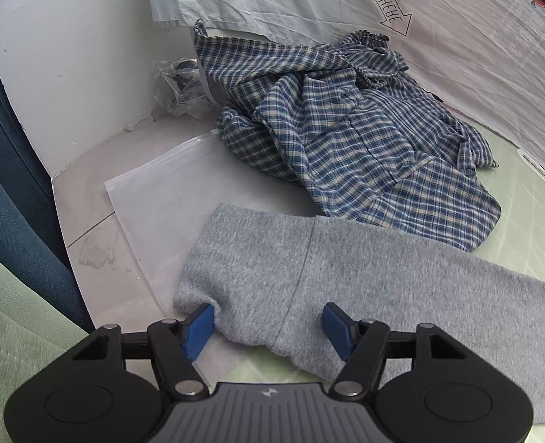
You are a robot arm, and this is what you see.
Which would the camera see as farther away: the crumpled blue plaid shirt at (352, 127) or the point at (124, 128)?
the point at (124, 128)
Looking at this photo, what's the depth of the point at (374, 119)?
around 0.239 meters
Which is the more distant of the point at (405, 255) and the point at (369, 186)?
the point at (369, 186)
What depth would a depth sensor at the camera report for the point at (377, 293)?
around 0.160 meters
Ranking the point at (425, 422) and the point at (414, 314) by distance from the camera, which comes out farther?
the point at (414, 314)
